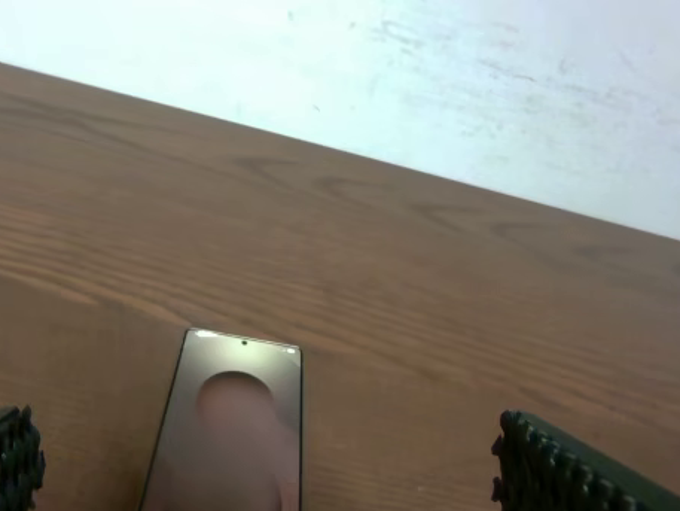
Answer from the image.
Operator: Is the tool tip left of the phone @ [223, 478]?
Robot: no
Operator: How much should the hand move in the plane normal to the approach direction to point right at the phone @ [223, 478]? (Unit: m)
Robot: left: 0.028; down: 0.136
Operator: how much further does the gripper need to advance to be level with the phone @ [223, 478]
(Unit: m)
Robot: 0.104
